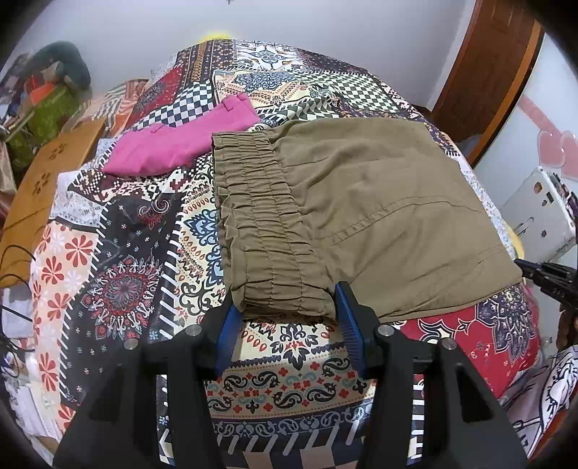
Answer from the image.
Depth estimate for the patchwork bed at (119, 253), please.
[a] 7.5 inches
[b] 15.7 inches
[a]

Which is farther out, the folded pink garment at (188, 144) or the spot at (429, 347)?
[a] the spot at (429, 347)
[b] the folded pink garment at (188, 144)
[b]

How far is the spot at (383, 220) from me, looking through this camera?
[a] 6.0 inches
[b] 12.5 inches
[c] 8.7 inches
[d] 18.0 inches
[a]

